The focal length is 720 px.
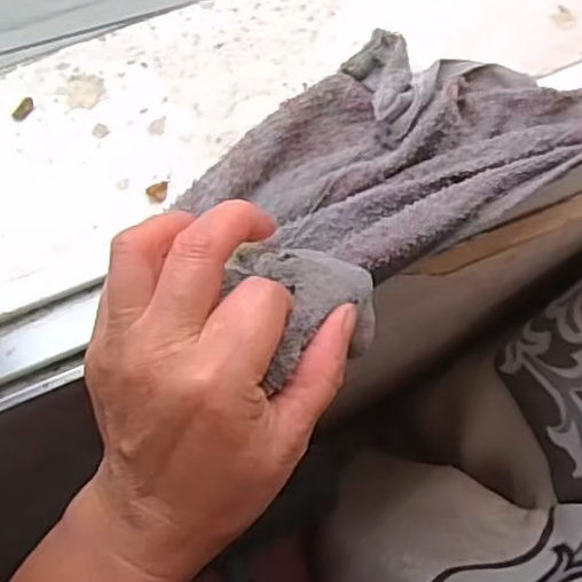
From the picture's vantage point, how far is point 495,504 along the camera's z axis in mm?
743

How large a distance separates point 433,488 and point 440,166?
0.521m

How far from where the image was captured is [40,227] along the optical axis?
1.265 ft

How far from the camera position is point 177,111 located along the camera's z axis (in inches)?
16.19

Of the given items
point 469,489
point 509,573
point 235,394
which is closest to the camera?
point 235,394

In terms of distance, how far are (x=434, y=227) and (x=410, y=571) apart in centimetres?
41.3

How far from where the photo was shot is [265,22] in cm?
43.5

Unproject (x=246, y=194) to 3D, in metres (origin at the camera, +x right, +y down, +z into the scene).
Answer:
(-0.023, -0.051, 0.380)

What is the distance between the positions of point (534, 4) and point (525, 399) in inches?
14.48

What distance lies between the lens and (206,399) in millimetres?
235

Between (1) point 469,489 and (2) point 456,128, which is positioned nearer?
(2) point 456,128

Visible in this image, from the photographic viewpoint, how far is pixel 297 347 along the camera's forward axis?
0.264 m

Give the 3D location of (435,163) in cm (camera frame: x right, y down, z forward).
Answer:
(7.7, -6.8, 38.3)

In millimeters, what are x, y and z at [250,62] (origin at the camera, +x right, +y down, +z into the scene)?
(-24, -135, 426)

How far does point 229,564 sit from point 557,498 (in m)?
0.381

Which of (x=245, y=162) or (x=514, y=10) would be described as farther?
(x=514, y=10)

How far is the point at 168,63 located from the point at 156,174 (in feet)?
0.243

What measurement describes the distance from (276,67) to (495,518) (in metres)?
0.508

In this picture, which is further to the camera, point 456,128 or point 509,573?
point 509,573

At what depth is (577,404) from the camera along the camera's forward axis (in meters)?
0.626

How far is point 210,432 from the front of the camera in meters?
0.240

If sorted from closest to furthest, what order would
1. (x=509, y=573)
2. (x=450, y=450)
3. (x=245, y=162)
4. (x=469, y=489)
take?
(x=245, y=162) < (x=509, y=573) < (x=469, y=489) < (x=450, y=450)

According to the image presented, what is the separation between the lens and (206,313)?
254 millimetres
